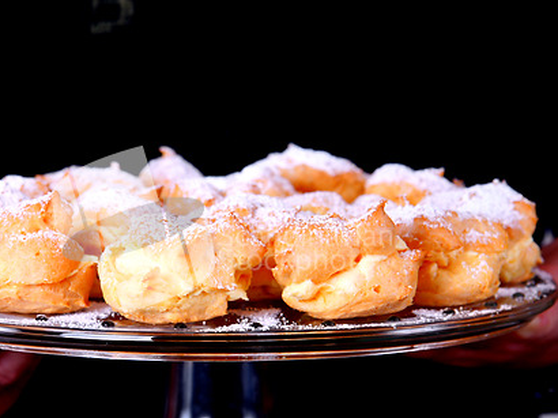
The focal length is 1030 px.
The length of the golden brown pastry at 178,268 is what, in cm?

7.1 centimetres

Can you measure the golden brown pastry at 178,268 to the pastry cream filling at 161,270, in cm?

0.8 centimetres

